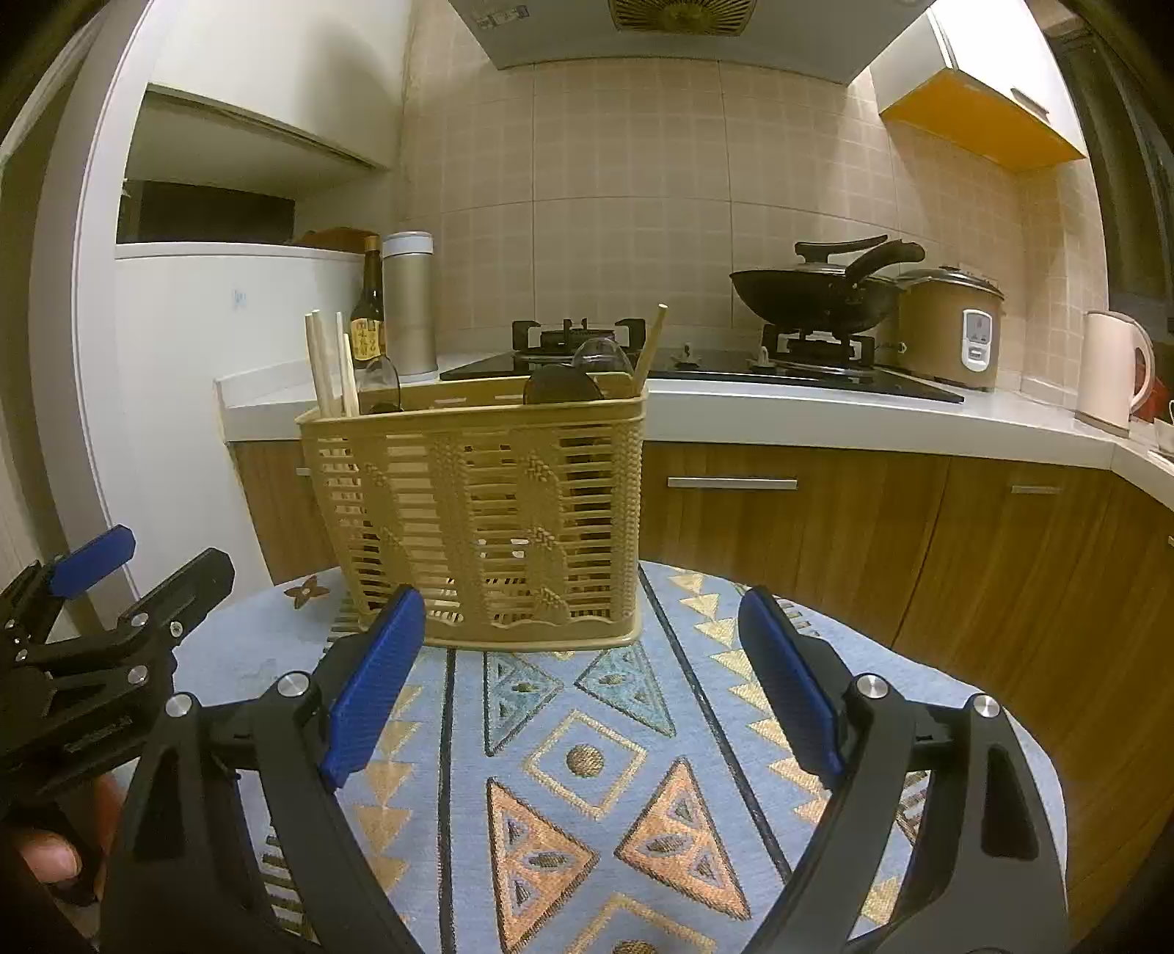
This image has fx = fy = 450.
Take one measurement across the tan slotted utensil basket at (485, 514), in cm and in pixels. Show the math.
True span ≈ 16.3 cm
Opposite edges: (471, 382), (484, 650)
Span in the image = √((484 - 471)² + (650 - 382)²) = 268 px
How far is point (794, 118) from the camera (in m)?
0.733
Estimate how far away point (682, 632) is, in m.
0.262
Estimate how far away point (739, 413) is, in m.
0.428
